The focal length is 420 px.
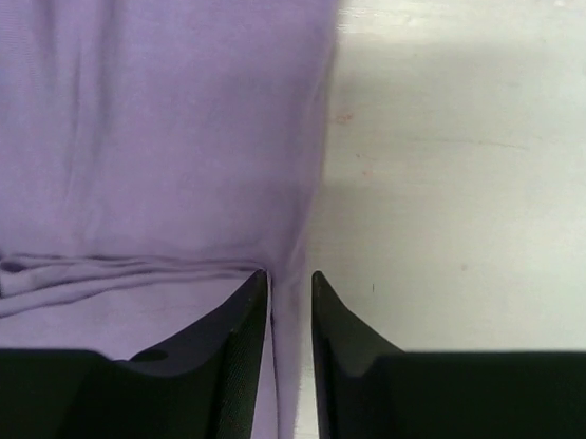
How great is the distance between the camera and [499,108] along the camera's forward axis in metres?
0.136

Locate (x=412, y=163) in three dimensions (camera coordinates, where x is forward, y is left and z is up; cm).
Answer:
(14.7, -4.3, 2.0)

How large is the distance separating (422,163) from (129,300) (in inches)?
5.01

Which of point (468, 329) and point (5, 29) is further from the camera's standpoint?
point (468, 329)

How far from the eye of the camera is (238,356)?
0.326 ft

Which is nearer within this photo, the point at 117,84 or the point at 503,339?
the point at 117,84

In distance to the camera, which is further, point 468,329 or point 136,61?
point 468,329

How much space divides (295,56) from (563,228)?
11.8cm

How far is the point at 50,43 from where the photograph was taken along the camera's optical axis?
0.441 ft

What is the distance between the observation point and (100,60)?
0.135m

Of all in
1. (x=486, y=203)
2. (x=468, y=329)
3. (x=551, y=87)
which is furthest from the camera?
(x=468, y=329)

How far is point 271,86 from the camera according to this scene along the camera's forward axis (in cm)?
13.8

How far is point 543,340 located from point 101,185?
0.196 metres

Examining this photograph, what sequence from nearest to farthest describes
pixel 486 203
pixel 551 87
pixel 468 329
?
pixel 551 87
pixel 486 203
pixel 468 329

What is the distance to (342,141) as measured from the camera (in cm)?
14.6

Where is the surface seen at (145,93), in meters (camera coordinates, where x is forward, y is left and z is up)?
(0.140, 0.049, 0.042)

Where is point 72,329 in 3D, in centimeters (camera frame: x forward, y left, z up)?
(17.8, 9.5, -4.8)

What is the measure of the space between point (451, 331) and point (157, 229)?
5.25 inches

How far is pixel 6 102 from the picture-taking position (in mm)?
144

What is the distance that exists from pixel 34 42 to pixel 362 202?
12.1cm

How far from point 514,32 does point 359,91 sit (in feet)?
0.163

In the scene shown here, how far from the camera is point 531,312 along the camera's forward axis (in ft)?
0.567

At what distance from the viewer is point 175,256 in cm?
16.7
